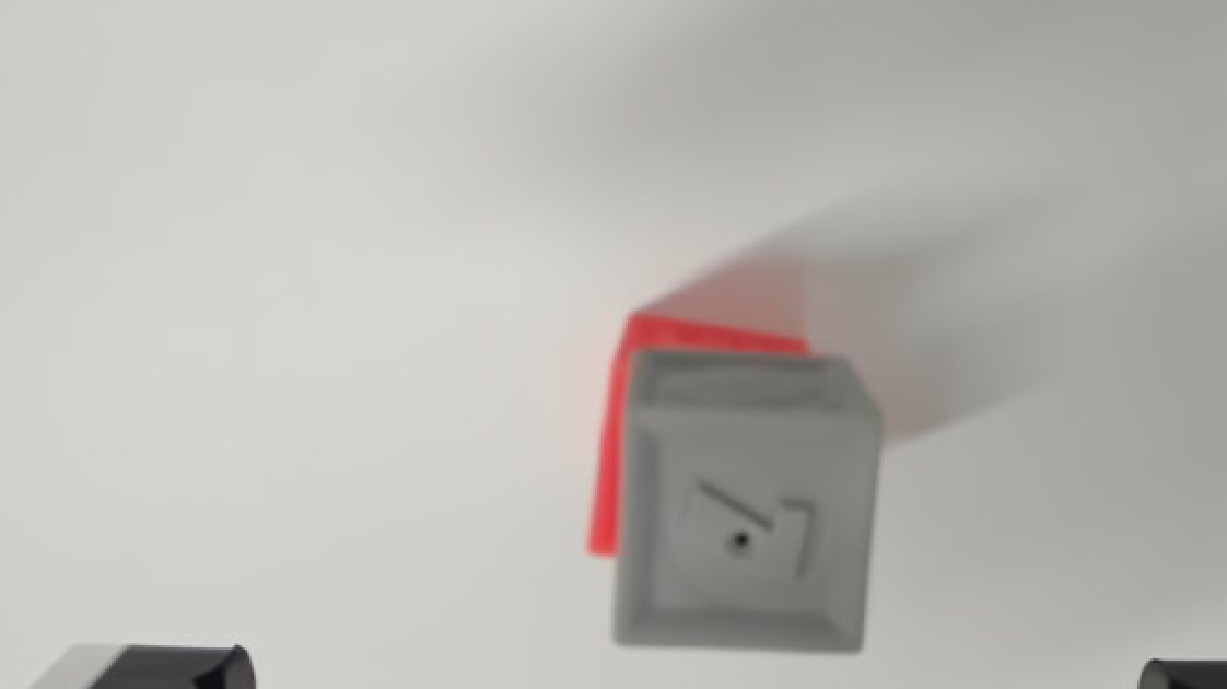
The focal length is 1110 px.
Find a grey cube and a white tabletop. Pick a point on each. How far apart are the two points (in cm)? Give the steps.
Grey cube: at (744, 501), depth ≈ 22.9 cm
White tabletop: at (285, 191), depth ≈ 31.6 cm
Difference across the image ≈ 15.1 cm
Depth difference = 31.6 − 22.9 = 8.7 cm
Total distance = √(difference across the image² + depth difference²) = √(15.1² + 8.7²) = 17.4 cm
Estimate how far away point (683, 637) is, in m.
0.232
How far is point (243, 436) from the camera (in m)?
0.338
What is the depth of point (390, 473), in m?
0.341
